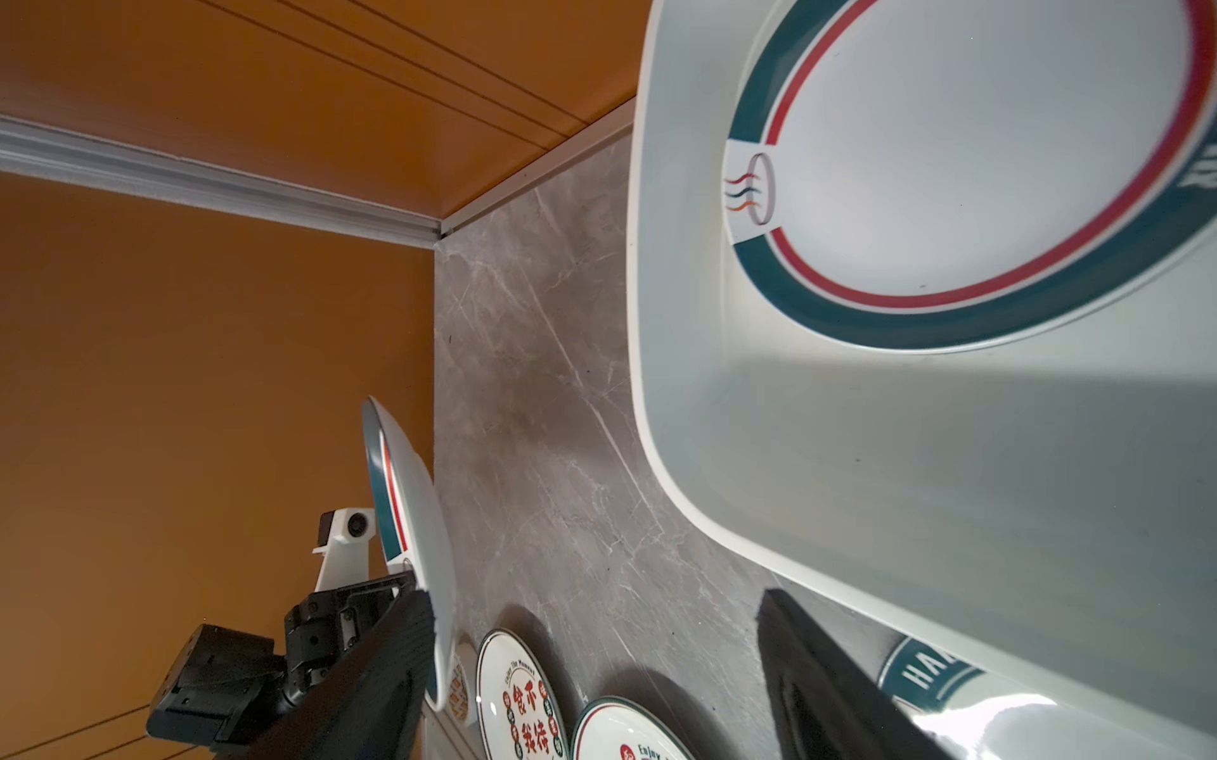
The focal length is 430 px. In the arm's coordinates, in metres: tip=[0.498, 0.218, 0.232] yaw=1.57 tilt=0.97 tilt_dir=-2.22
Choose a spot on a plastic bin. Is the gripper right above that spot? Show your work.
Plastic bin: at (856, 493)
Spot straight below the gripper: (882, 480)
Offset right in the picture: about -0.012 m
Offset up in the picture: about -0.008 m
Picture right, in the arm's axes = (cos(yaw), sin(yaw)) = (cos(1.57), sin(1.57)) = (0.001, 1.000)
Picture up, in the arm's axes = (-sin(yaw), cos(yaw)) = (-1.000, 0.001)
Move = offset right * picture right + offset up * picture up = -0.012 * (0.001, 1.000) + (-0.008) * (-1.000, 0.001) = (0.008, -0.012) m
Goal = tip + move = (0.498, 0.218) + (0.008, -0.012) = (0.506, 0.206) m
Length of the move = sqrt(0.008^2 + (-0.012)^2) = 0.014 m
Lined up (within 0.02 m)? 0.014 < 0.02, so yes
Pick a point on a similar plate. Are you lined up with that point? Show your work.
Similar plate: at (987, 152)
Spot straight below the gripper: (882, 480)
Offset right in the picture: about 0.051 m
Offset up in the picture: about 0.143 m
Picture right, in the arm's axes = (cos(yaw), sin(yaw)) = (cos(1.57), sin(1.57)) = (0.001, 1.000)
Picture up, in the arm's axes = (-sin(yaw), cos(yaw)) = (-1.000, 0.001)
Move = offset right * picture right + offset up * picture up = 0.051 * (0.001, 1.000) + 0.143 * (-1.000, 0.001) = (-0.143, 0.051) m
Goal = tip + move = (0.498, 0.218) + (-0.143, 0.051) = (0.355, 0.269) m
Length of the move = sqrt((-0.143)^2 + 0.051^2) = 0.152 m
Lined up (within 0.02 m)? 0.152 >= 0.02, so no
